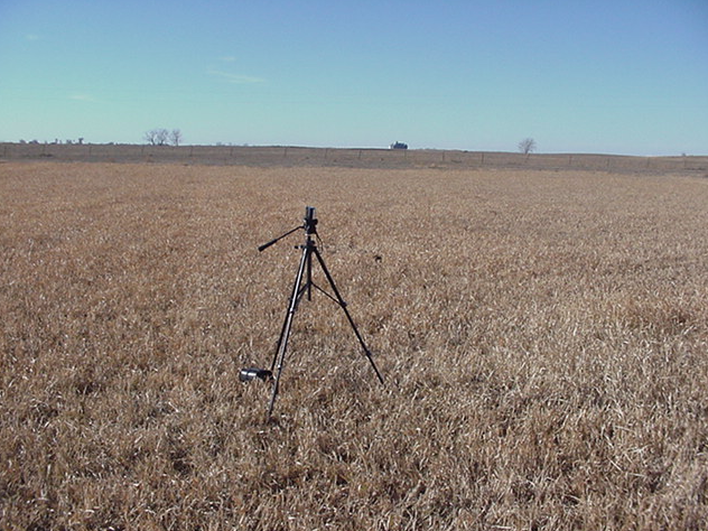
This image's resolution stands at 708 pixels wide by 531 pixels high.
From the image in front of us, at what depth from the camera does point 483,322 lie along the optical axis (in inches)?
195

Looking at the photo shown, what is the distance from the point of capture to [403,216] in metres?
12.8

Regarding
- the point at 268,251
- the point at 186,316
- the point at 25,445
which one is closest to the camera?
the point at 25,445

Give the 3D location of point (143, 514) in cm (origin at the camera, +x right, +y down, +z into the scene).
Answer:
(-101, 119, 238)

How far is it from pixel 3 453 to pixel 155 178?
987 inches

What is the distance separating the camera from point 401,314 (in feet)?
16.7

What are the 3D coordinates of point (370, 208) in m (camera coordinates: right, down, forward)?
(0.48, -1.67, 14.70)

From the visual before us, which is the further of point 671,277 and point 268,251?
point 268,251

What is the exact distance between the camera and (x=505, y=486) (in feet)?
8.34

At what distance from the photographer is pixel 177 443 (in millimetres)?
2933

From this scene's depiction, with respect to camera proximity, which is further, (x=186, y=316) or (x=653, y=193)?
(x=653, y=193)

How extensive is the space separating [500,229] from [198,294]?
7777 mm

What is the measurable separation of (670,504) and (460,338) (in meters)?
2.30

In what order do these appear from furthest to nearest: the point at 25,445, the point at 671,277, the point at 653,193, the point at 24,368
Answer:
1. the point at 653,193
2. the point at 671,277
3. the point at 24,368
4. the point at 25,445

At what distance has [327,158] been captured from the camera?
228 ft

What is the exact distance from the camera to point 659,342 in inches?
167

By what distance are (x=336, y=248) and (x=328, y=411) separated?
5613 millimetres

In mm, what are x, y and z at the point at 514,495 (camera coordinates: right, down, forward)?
(820, 1174, 2539)

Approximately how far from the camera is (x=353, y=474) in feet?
8.81

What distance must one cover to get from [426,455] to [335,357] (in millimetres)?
1423

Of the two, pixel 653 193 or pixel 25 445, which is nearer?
pixel 25 445

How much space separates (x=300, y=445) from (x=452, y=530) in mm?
969

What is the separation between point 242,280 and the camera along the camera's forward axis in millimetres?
6368
